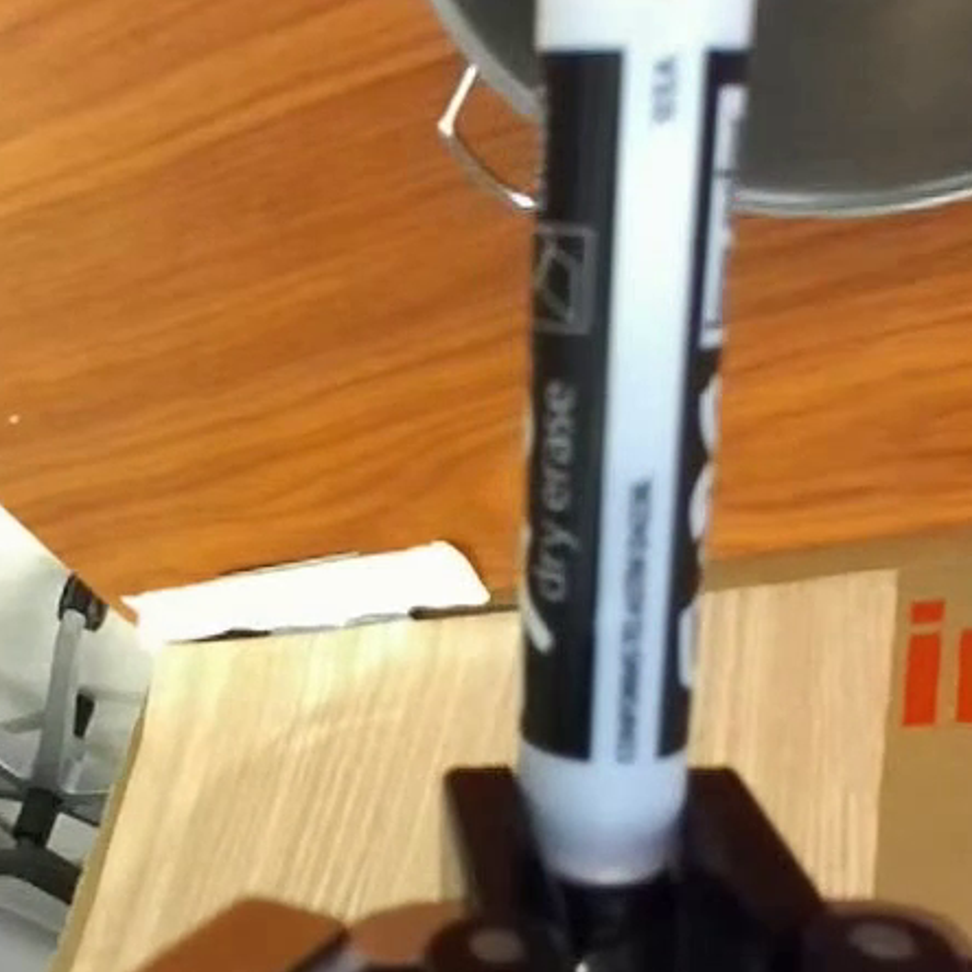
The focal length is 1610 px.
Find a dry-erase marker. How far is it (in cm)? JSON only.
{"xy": [644, 16], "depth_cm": 12.4}
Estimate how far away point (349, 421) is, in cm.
37.8
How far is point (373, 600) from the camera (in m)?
0.438
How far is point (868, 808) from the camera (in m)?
0.336
